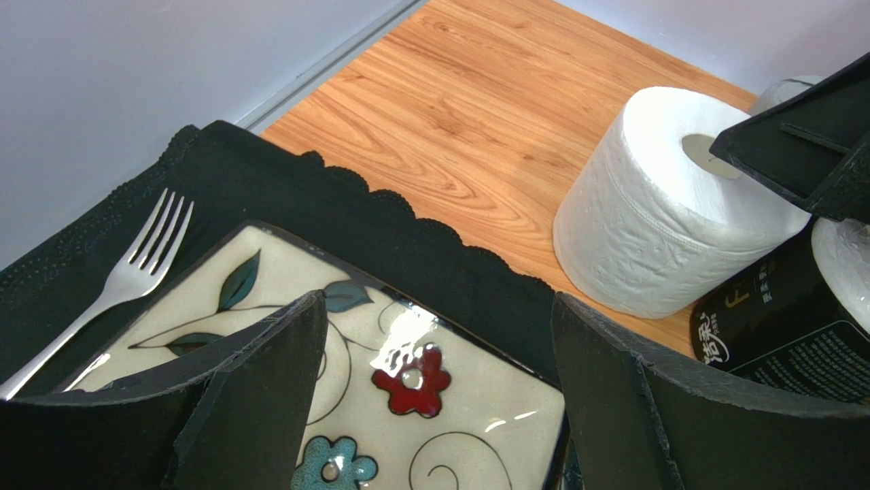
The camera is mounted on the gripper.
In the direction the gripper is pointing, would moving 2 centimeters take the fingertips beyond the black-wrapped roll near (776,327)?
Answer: no
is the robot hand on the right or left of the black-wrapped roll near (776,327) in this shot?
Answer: left
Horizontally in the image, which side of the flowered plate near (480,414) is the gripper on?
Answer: left
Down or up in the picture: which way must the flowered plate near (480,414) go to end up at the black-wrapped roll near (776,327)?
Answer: up
